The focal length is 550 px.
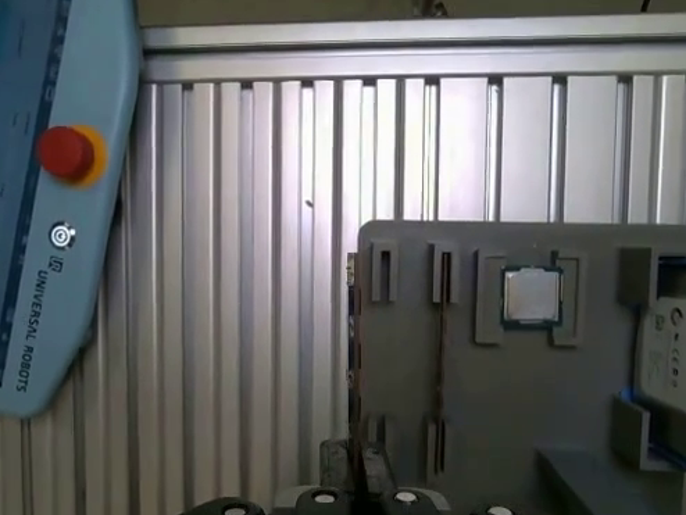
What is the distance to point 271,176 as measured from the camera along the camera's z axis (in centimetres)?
36.0

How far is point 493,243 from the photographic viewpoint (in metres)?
0.346

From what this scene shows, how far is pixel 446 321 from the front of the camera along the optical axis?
13.60 inches

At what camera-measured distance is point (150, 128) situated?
14.29 inches

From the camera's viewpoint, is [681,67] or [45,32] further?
[681,67]

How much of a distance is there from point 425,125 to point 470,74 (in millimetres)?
42

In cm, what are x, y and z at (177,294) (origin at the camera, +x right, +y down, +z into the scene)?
(-11.1, 2.5, 36.1)

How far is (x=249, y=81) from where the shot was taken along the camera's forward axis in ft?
1.194

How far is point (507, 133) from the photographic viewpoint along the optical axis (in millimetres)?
354

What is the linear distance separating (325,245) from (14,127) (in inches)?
8.11

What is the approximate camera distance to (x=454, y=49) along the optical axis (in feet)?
1.170

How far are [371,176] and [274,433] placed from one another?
181mm

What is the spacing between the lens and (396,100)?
357 millimetres

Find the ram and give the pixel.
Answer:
(350, 350)

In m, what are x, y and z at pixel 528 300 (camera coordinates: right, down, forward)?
(0.111, 0.026, 0.335)
